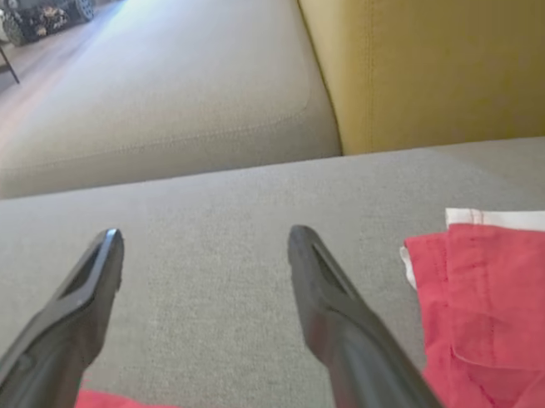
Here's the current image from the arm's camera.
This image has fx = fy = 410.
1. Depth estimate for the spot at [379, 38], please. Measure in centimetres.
46.4
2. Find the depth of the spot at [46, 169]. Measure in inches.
23.2
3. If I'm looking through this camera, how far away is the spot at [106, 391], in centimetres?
23.3
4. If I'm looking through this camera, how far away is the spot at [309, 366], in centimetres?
23.7
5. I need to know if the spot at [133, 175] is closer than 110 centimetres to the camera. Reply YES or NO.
YES
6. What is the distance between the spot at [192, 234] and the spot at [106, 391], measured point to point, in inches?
5.5
